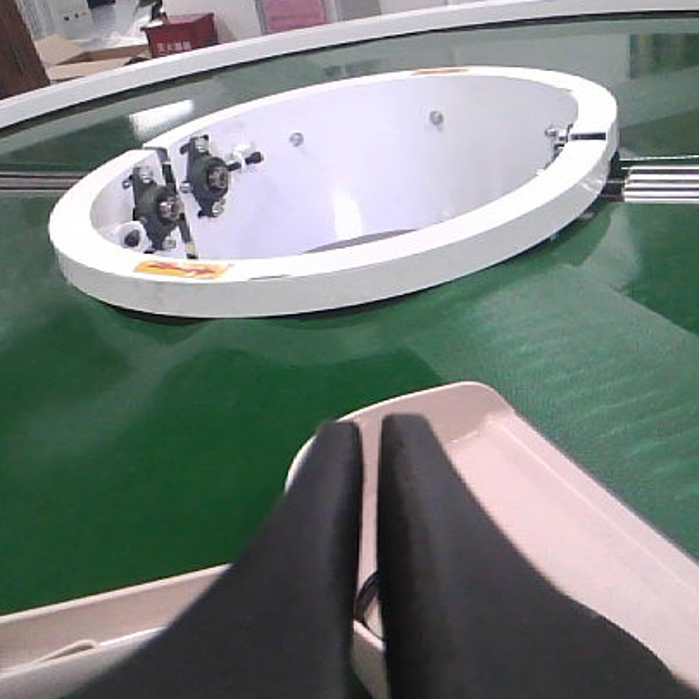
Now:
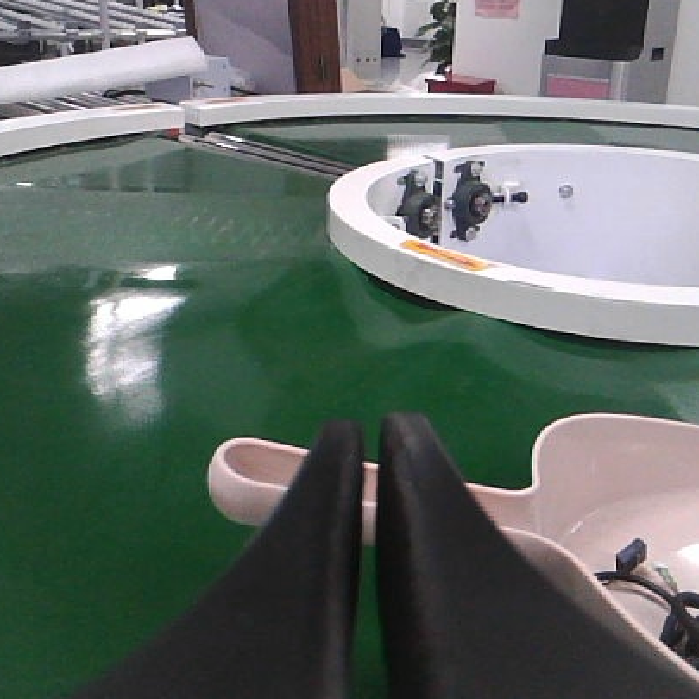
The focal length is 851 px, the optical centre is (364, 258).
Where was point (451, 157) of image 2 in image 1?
[173, 140]
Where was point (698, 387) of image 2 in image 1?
[439, 329]
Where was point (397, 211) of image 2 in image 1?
[133, 214]
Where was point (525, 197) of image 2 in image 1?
[259, 157]
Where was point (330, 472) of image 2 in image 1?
on the gripper
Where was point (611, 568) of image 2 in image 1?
hidden
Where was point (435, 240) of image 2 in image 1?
[183, 230]
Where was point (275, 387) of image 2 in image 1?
[38, 475]
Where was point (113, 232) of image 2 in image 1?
out of view
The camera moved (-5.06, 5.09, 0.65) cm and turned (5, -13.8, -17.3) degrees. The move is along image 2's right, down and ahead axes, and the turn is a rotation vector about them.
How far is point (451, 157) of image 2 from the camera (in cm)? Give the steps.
In image 1: (173, 140)
Lens distortion: small
Corrected for the turn = (173, 140) rotated by (-5, 13.8, 17.3) degrees = (410, 196)
Parallax in x = 410 - 451 = -41 px
Pixels from centre = 410 - 364 = 46 px
Depth = (focal length * move right - pixels from centre * move ahead) / parallax = (851 * (-5.06) - 46 * 0.65) / (-41) = (-4306.06 - 29.9) / (-41) = -4335.96 / (-41) = 105.8 cm
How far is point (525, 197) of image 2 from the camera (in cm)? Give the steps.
In image 1: (259, 157)
Lens distortion: small
Corrected for the turn = (259, 157) rotated by (-5, 13.8, 17.3) degrees = (486, 235)
Parallax in x = 486 - 525 = -39 px
Pixels from centre = 486 - 364 = 122 px
Depth = (focal length * move right - pixels from centre * move ahead) / parallax = (851 * (-5.06) - 122 * 0.65) / (-39) = (-4306.06 - 79.3) / (-39) = -4385.36 / (-39) = 112.4 cm
